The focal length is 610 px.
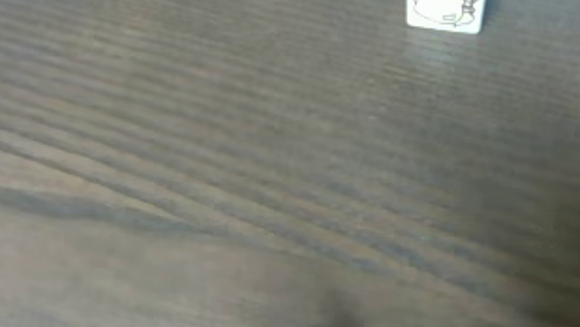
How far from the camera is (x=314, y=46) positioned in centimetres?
24.5

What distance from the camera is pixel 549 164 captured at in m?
0.20

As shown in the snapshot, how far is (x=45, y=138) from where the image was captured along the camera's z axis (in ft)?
0.80

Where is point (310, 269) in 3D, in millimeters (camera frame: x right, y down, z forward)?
(7, 34, 199)

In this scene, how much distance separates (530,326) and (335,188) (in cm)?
7.8

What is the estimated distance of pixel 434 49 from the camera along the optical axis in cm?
23.5

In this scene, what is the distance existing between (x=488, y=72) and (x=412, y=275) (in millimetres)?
87

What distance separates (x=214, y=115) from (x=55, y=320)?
3.38 inches

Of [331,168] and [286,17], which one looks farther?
[286,17]

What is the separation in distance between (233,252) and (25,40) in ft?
0.44

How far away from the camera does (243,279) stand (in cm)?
20.1

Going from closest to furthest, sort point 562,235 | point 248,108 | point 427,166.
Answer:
point 562,235, point 427,166, point 248,108

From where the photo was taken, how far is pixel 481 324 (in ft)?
0.59

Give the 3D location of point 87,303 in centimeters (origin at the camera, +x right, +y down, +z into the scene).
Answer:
(-6.3, 4.4, 20.7)

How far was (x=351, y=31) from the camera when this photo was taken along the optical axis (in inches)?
9.68

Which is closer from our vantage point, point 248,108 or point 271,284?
point 271,284

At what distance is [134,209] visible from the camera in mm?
221

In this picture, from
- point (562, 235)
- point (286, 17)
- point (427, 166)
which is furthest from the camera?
point (286, 17)

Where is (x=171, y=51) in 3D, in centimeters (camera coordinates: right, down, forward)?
(-4.6, -4.5, 25.4)

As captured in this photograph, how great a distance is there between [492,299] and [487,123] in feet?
0.22

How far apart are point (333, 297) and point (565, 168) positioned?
0.09 meters

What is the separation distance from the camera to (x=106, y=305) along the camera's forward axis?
0.20 m

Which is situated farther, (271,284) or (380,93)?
(380,93)
